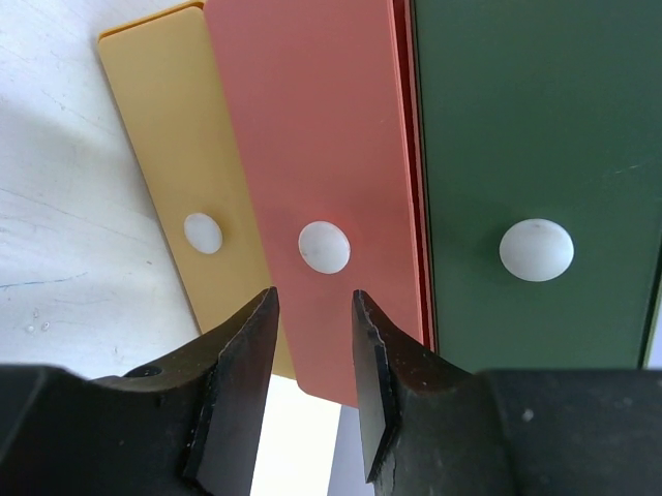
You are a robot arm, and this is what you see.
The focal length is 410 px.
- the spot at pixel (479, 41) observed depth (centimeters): 11.0
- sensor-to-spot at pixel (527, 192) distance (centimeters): 12.3
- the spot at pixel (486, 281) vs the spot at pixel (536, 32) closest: spot at pixel (536, 32)
